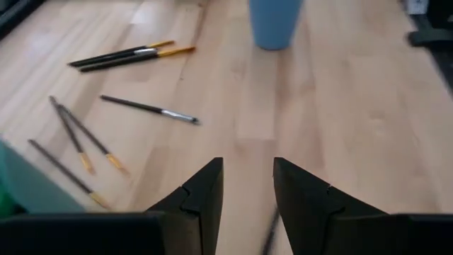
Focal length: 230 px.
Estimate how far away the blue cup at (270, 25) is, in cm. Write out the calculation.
Real size ≈ 6.0 cm
Opposite edges: (251, 25), (296, 25)
Size in the image = 296 - 251 = 45 px
Depth = focal length * real size / size in the image = 230 * 6.0 / 45 = 30.7 cm
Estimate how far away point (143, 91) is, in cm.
31.7
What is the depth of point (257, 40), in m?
0.336
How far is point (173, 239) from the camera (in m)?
0.042
